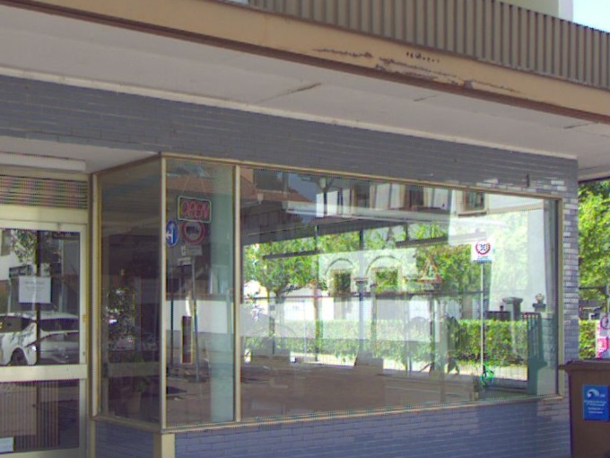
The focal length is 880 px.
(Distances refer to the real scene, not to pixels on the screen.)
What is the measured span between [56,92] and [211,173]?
5.22 ft

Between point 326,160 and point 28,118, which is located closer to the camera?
point 28,118

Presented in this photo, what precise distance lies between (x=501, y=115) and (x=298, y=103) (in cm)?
200

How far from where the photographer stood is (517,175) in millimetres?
10065

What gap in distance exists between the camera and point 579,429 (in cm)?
969

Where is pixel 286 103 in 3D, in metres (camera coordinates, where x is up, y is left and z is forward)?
(1.02, 0.18, 7.81)

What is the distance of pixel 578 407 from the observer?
9635 millimetres

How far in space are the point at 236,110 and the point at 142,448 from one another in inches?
108

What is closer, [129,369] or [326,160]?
[326,160]

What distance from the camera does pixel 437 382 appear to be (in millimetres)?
11196

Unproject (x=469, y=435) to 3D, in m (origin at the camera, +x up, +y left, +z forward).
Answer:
(-2.00, -1.60, 9.33)

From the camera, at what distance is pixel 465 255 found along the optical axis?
25.0m

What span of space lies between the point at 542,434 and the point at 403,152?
350 cm

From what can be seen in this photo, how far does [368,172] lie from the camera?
27.8 feet

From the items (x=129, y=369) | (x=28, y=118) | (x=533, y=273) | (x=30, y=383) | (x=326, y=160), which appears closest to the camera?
(x=28, y=118)

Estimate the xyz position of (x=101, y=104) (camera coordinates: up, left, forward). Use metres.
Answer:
(0.90, 1.51, 6.55)

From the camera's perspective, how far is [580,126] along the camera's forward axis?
9.35m

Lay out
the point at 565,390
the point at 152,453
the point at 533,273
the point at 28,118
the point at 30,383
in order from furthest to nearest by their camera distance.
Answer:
1. the point at 533,273
2. the point at 565,390
3. the point at 30,383
4. the point at 152,453
5. the point at 28,118

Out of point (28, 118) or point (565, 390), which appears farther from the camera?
point (565, 390)

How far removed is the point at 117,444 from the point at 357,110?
3490 millimetres

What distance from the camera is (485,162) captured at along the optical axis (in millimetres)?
9690

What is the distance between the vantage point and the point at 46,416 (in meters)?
8.78

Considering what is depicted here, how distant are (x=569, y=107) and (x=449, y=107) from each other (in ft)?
3.04
